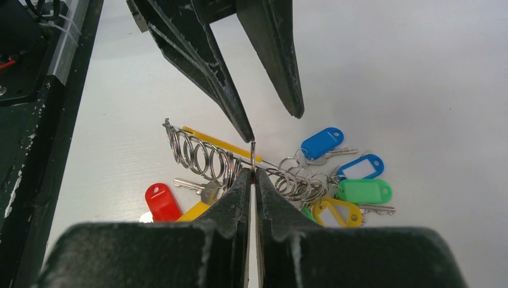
For the fingertips to be even with the green tag at (365, 191), the arm must advance 30 mm.
The red-tagged key sits 121 mm from the gripper's fingertips.
Looking down the gripper's axis, the fingertips are behind the blue tag at (321, 143) by 79 mm.
From the hand's current position, the blue tag at (321, 143) is to the right.
